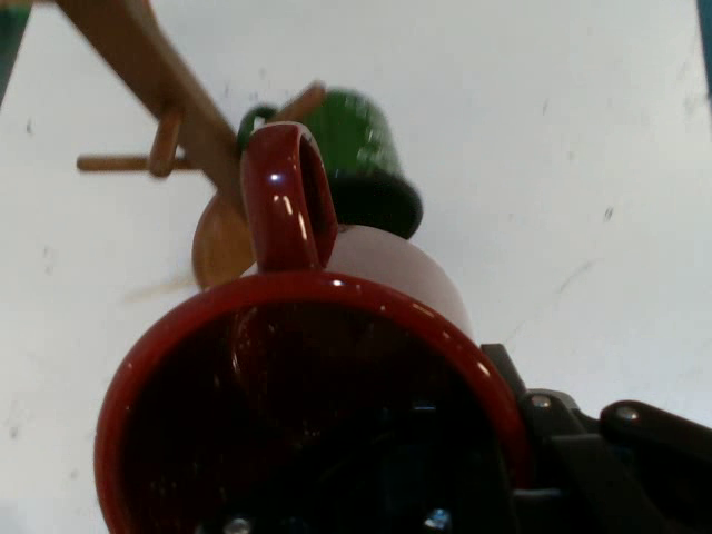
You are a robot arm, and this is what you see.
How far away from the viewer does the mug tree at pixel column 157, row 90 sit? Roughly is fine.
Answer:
~290mm
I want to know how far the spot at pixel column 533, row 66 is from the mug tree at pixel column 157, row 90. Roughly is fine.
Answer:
~321mm
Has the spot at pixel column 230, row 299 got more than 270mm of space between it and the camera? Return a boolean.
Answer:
false
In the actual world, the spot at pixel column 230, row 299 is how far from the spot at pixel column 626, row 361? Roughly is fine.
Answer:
~346mm
